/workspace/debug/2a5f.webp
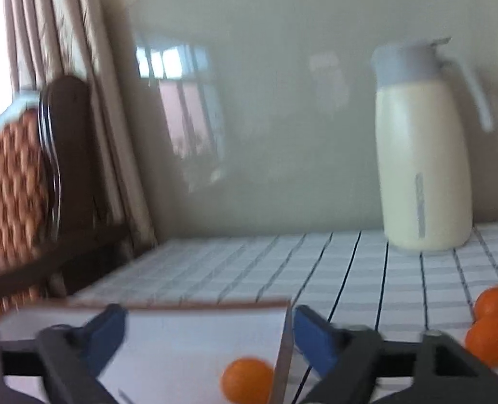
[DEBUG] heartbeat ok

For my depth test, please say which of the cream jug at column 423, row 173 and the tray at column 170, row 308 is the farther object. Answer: The cream jug.
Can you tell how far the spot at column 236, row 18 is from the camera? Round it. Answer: 61 cm.
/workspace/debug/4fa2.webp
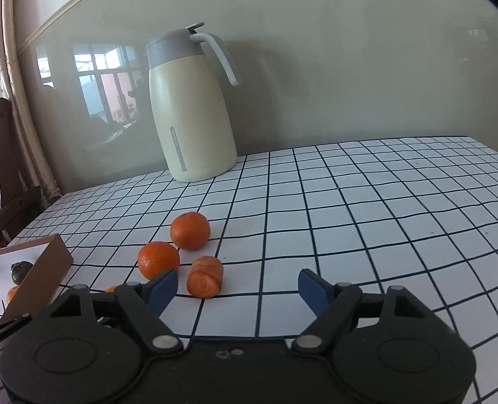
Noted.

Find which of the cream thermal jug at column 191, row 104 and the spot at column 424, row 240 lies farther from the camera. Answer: The cream thermal jug at column 191, row 104.
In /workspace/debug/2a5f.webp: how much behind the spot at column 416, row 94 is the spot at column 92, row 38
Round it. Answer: 27 cm.
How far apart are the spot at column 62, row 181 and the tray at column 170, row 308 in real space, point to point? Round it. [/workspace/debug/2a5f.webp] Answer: 45 cm.
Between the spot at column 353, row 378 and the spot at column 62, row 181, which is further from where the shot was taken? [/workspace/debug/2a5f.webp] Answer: The spot at column 62, row 181.
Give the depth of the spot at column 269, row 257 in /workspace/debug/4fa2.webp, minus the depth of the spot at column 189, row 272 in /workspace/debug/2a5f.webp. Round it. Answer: -31 cm.
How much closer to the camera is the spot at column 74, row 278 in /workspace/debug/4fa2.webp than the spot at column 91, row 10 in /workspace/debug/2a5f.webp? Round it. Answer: 43 cm.
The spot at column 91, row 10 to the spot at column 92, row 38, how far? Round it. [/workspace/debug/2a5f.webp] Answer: 7 cm.
